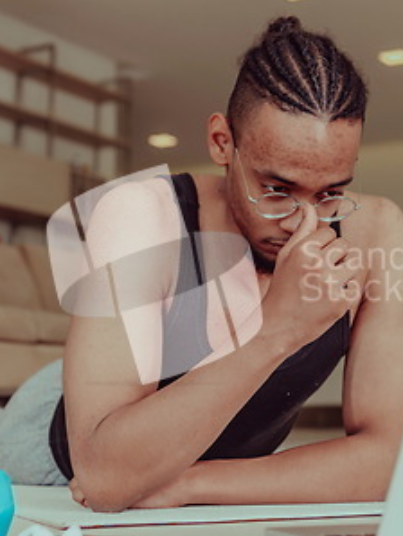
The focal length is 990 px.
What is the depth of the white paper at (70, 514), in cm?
104.2
